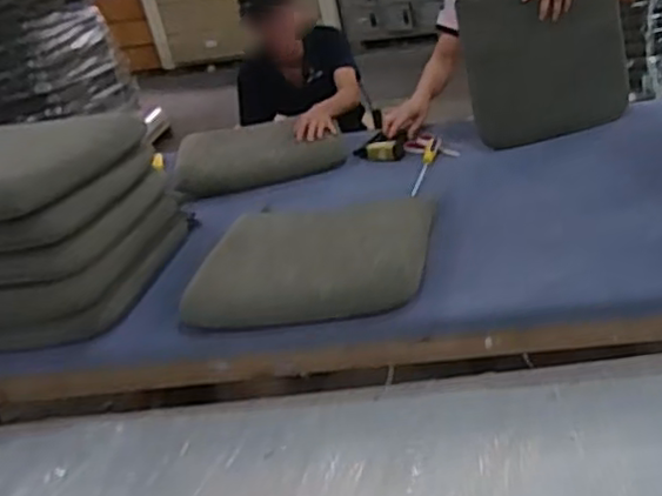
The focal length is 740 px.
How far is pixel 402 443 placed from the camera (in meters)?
1.240

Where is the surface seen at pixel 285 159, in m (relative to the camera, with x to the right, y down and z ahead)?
(-0.105, -0.236, 2.009)

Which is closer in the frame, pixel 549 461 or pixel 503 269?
pixel 549 461

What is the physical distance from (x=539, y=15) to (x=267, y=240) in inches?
34.48

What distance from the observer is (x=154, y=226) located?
1.644 meters

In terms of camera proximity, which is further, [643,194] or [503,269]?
[643,194]

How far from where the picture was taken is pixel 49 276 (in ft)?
4.797

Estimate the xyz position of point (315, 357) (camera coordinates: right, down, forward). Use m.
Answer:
(-0.016, 0.203, 1.447)

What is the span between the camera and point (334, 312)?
140.1 cm

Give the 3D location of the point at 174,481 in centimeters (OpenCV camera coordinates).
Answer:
(-23.7, 37.6, 133.2)

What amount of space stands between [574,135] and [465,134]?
0.315 meters

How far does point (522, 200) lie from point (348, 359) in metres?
0.523

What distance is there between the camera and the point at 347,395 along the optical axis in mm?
1409

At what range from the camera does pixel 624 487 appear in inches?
40.81

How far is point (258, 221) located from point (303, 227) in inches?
4.29

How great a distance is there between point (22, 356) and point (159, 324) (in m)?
0.313

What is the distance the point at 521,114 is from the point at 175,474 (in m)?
1.154

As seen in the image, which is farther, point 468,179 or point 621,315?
point 468,179

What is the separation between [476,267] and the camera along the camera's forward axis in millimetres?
1347

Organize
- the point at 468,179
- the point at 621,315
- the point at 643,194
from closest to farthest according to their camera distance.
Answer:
the point at 621,315 → the point at 643,194 → the point at 468,179

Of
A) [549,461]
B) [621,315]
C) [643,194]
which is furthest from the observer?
[643,194]

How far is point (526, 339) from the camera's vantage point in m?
1.355

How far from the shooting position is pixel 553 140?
6.297 ft
